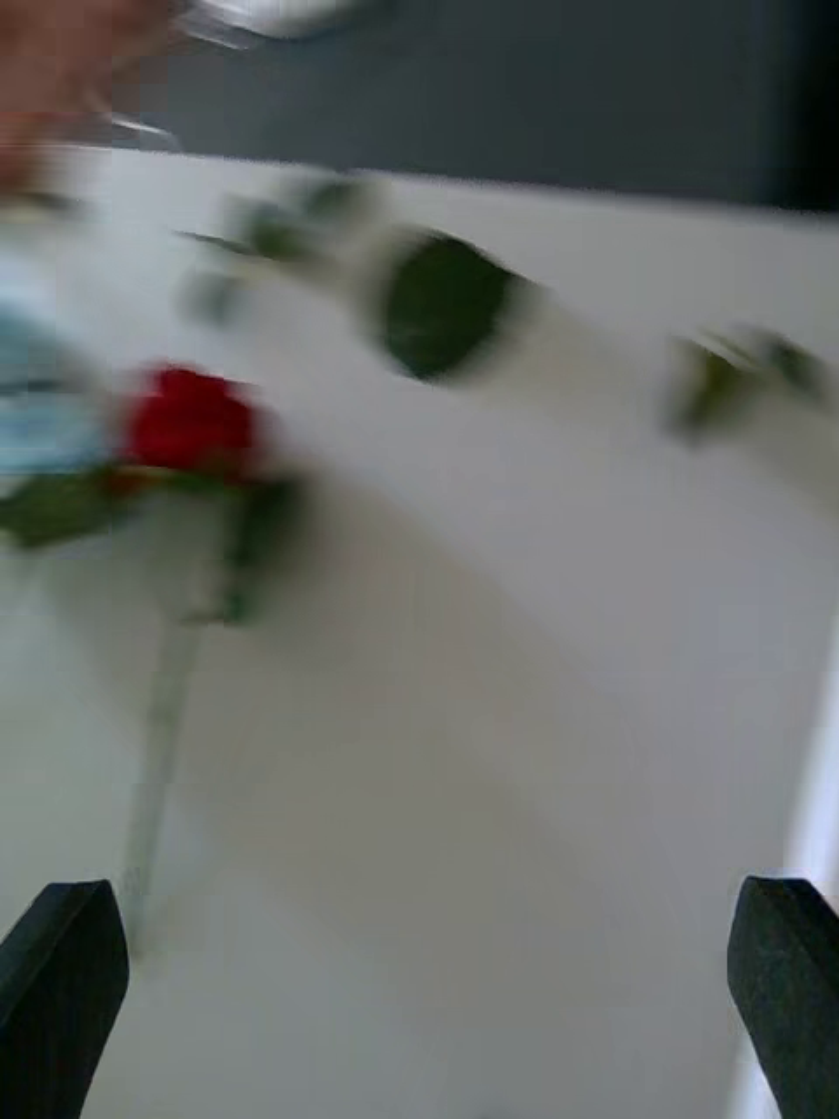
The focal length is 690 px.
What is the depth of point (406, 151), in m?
1.431
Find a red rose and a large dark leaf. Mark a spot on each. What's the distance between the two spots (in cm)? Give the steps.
Red rose: at (193, 422), depth ≈ 39.6 cm
Large dark leaf: at (441, 301), depth ≈ 41.7 cm
Gap in the image plane ≈ 16.4 cm
Depth gap = 41.7 - 39.6 = 2.1 cm
Distance = √(gap in the image plane² + depth gap²) = √(16.4² + 2.1²) = 16.5 cm
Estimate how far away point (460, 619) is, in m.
0.389
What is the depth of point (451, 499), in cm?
40.8
